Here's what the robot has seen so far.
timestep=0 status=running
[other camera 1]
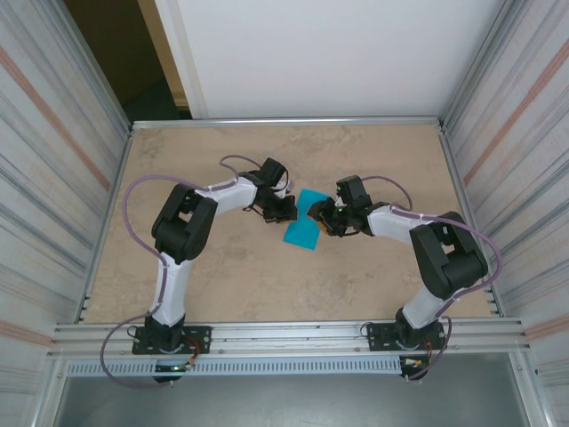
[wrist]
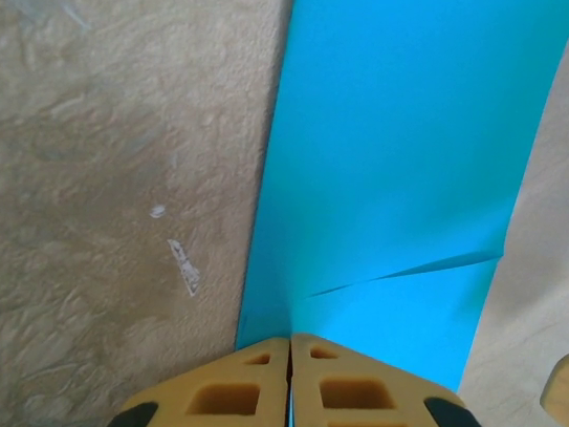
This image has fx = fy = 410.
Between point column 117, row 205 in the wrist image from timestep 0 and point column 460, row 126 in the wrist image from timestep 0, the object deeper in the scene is point column 460, row 126 in the wrist image from timestep 0.
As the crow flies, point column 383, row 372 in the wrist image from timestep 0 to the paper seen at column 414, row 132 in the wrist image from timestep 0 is 0.054 meters.
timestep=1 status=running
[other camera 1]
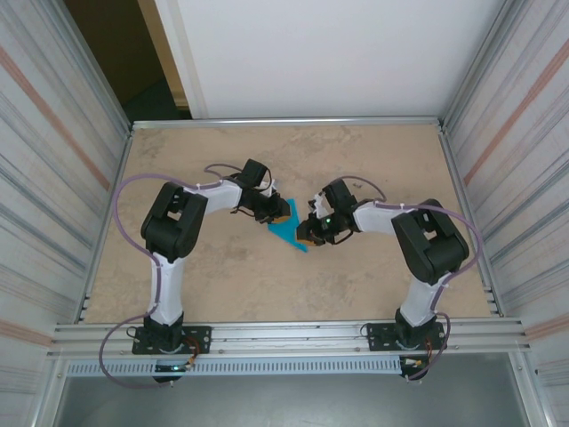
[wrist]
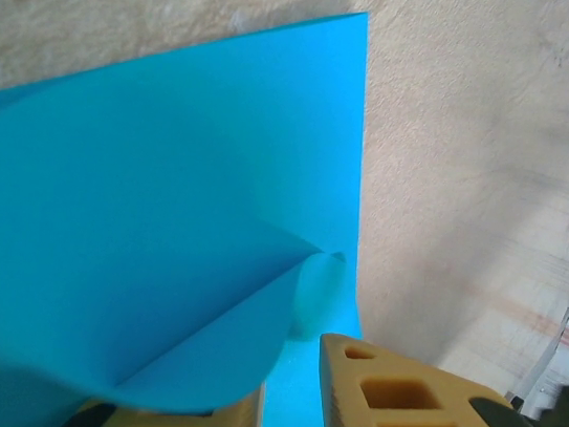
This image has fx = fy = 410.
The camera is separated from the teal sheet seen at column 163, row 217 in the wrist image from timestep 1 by 0.062 meters.
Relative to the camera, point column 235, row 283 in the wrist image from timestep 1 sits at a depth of 0.078 meters.
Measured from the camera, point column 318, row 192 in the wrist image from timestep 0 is 0.085 meters away.
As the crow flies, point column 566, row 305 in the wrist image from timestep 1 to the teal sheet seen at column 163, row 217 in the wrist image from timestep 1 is 0.640 meters.
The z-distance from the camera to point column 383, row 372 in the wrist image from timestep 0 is 0.072 meters.
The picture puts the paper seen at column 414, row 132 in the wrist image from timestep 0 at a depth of 0.095 meters.
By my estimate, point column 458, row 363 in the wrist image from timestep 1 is 0.234 meters from the camera.
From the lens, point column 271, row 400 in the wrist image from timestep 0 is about 0.065 meters away.
